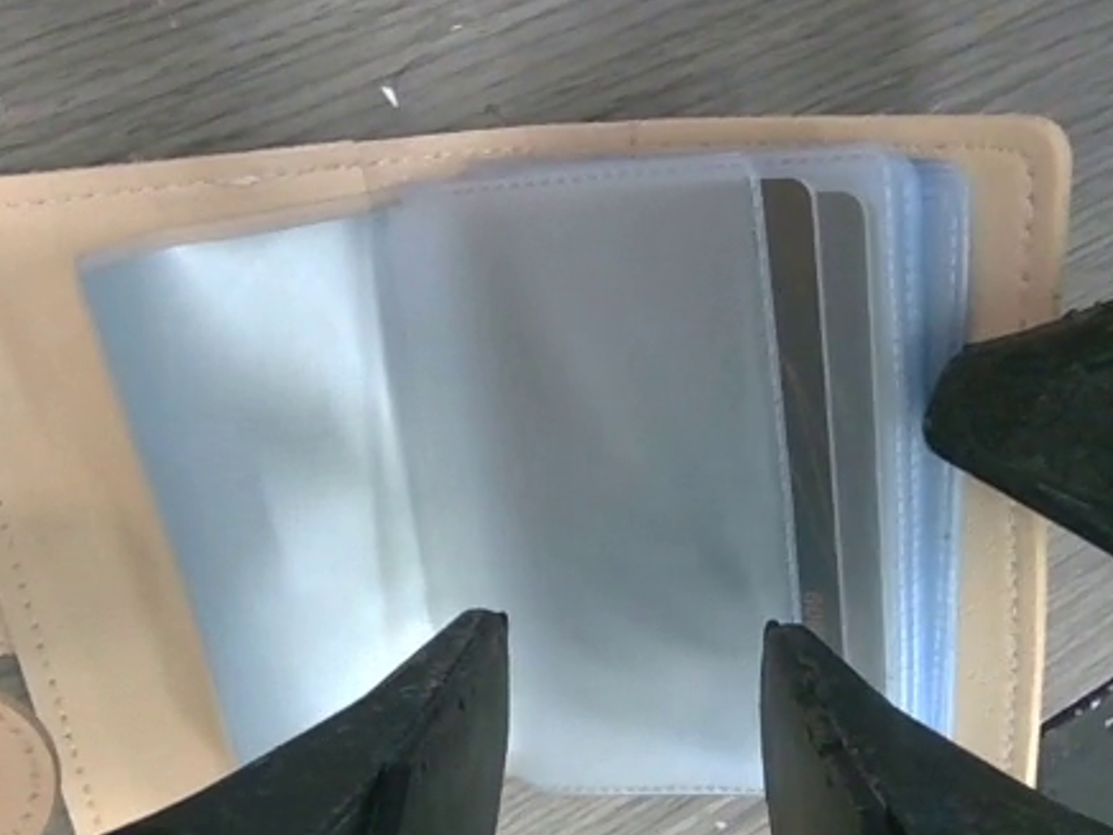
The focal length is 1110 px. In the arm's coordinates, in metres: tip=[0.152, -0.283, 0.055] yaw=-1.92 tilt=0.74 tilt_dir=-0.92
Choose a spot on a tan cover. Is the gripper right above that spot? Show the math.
Tan cover: pixel (37, 578)
Spot straight below the gripper: (591, 611)
Offset right in the picture: about -0.072 m
Offset up in the picture: about 0.008 m
Picture right, in the arm's axes = (cos(yaw), sin(yaw)) = (cos(-1.92), sin(-1.92)) = (-0.342, -0.940)
Picture up, in the arm's axes = (-sin(yaw), cos(yaw)) = (0.940, -0.342)
Move = offset right * picture right + offset up * picture up = -0.072 * (-0.342, -0.940) + 0.008 * (0.940, -0.342) = (0.032, 0.065) m
Goal = tip + move = (0.152, -0.283) + (0.032, 0.065) = (0.184, -0.218) m
Distance to move = sqrt(0.032^2 + 0.065^2) = 0.072 m
Lined up (within 0.02 m)? 0.072 >= 0.02, so no
